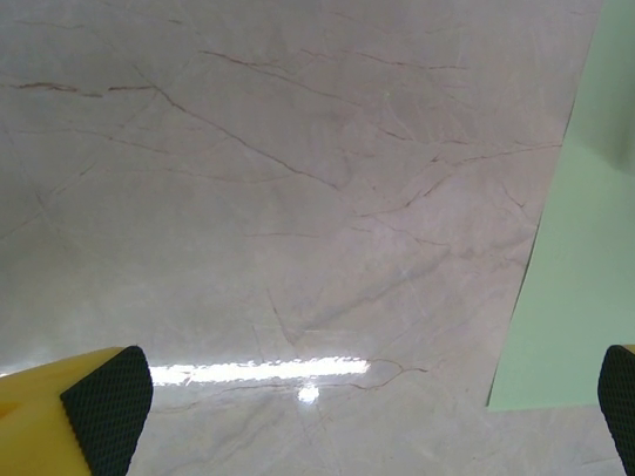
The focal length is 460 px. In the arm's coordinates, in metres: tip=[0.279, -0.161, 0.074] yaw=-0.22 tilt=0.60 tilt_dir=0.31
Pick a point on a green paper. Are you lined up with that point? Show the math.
Green paper: pixel (616, 276)
Spot straight below the gripper: (275, 284)
Offset right in the picture ≈ 0.175 m
Offset up in the picture ≈ -0.028 m
Picture right, in the arm's axes = (cos(yaw), sin(yaw)) = (cos(-0.22), sin(-0.22)) = (0.976, -0.218)
Picture up, in the arm's axes = (-sin(yaw), cos(yaw)) = (0.218, 0.976)
Move = offset right * picture right + offset up * picture up = 0.175 * (0.976, -0.218) + (-0.028) * (0.218, 0.976) = (0.165, -0.065) m
Goal = tip + move = (0.279, -0.161) + (0.165, -0.065) = (0.444, -0.226) m
Length of the move = sqrt(0.165^2 + (-0.065)^2) = 0.177 m
Lined up (within 0.02 m)? 0.177 >= 0.02, so no
